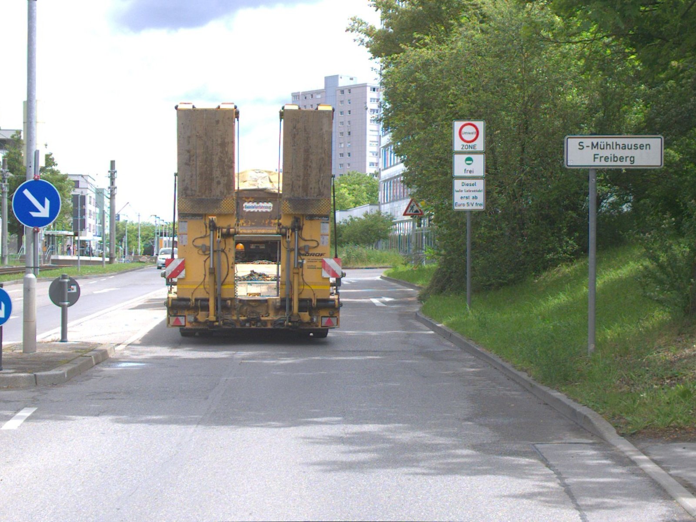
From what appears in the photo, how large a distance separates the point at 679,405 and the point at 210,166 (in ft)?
33.1

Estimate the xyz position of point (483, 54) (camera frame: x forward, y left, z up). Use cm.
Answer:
(3256, -295, 449)

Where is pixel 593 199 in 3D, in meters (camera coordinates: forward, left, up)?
(32.53, -5.35, 1.34)

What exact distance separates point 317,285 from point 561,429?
9.02 metres

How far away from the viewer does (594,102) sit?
113 feet

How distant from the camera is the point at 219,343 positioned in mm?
21541

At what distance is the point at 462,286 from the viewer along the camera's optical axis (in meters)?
34.9

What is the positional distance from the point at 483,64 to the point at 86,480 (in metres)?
24.8

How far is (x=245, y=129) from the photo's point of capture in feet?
68.8

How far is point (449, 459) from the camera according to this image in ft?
34.6

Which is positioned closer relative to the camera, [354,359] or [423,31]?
[354,359]

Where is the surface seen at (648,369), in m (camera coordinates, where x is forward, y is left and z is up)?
(13.42, -2.70, -0.97)

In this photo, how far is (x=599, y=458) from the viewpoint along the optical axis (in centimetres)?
1066

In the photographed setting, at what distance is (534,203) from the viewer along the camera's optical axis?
31563mm

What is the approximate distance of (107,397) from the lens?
46.7 feet

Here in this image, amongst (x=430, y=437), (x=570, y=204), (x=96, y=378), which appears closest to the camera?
(x=430, y=437)

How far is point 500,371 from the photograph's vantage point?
57.4 feet

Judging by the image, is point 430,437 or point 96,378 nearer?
point 430,437

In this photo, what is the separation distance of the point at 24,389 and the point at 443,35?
19717 millimetres

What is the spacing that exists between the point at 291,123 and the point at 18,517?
13.5 metres

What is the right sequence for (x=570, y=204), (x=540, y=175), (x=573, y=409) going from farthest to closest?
1. (x=540, y=175)
2. (x=570, y=204)
3. (x=573, y=409)

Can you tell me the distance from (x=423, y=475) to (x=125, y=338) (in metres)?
13.3

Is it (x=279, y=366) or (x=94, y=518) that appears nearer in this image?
(x=94, y=518)
